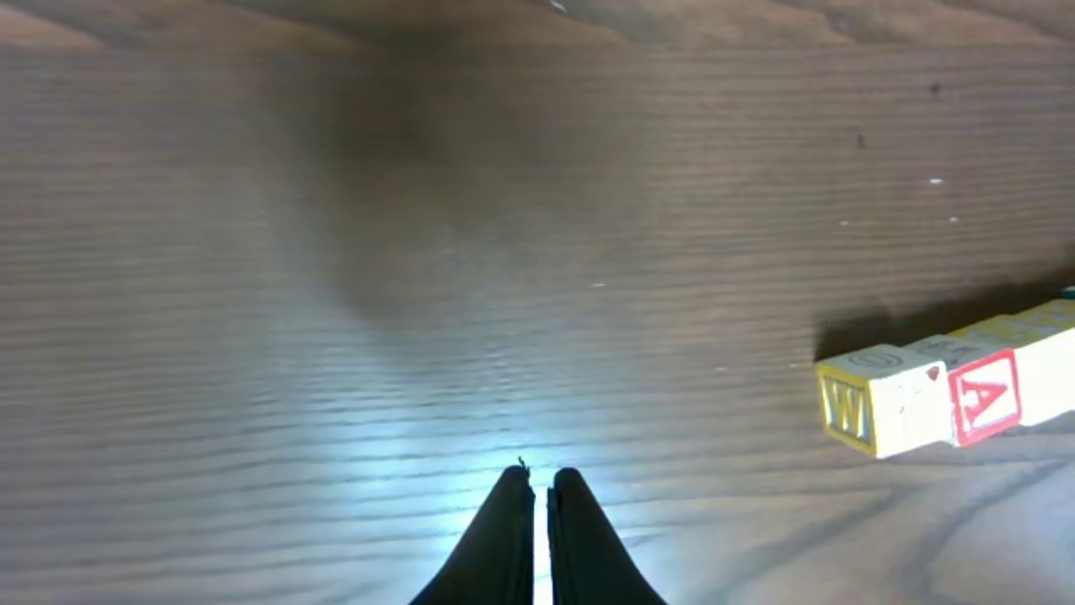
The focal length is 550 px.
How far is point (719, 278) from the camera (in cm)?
20.3
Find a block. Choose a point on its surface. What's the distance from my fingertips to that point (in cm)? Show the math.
Where the fingertips would meet: at (535, 495), depth ≈ 9.5 cm
Block: at (882, 384), depth ≈ 18.9 cm
Forward = object depth - fingertip depth = 18.9 - 9.5 = 9.4 cm
Right of the fingertips ≈ 12.0 cm
Down from the fingertips ≈ -0.5 cm
Total distance = √(forward² + right² + down²) = √(9.4² + 12.0² + (-0.5)²) = 15.3 cm
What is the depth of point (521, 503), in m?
0.078
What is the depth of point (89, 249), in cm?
16.4
